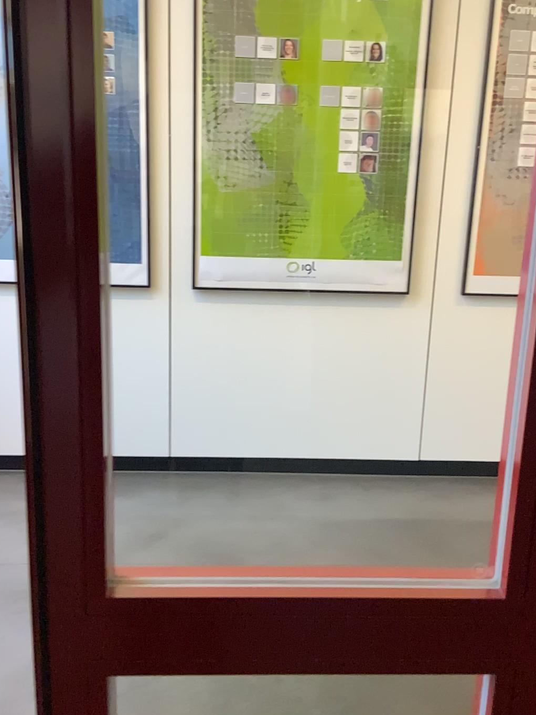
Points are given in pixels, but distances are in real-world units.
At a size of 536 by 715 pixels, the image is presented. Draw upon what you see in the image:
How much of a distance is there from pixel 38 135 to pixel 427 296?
2.94 meters

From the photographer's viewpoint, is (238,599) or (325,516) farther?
(325,516)

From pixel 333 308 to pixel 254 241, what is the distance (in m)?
0.45

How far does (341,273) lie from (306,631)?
2.69 meters

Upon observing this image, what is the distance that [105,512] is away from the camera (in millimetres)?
1627

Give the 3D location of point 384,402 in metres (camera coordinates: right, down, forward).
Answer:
(0.51, 0.20, 3.68)

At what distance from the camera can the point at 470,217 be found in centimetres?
345

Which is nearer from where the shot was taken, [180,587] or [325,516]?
[180,587]

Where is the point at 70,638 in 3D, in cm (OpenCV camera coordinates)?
(-20, 28, 86)

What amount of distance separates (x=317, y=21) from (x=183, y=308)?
4.08ft

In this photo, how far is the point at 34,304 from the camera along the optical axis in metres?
0.78

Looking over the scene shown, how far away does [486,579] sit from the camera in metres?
0.90

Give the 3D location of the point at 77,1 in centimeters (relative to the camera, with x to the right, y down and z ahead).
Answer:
(-16, -29, 68)

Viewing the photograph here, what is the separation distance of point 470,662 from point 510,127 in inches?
113

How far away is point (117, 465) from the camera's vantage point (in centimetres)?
357

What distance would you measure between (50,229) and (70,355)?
0.38 feet

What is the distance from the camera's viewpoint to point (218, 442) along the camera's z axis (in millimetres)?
3690

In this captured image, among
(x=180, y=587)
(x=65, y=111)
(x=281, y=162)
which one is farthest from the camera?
(x=281, y=162)

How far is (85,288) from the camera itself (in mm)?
754

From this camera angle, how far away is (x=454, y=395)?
145 inches

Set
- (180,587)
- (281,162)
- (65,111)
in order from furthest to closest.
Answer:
(281,162), (180,587), (65,111)

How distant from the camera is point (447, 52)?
128 inches
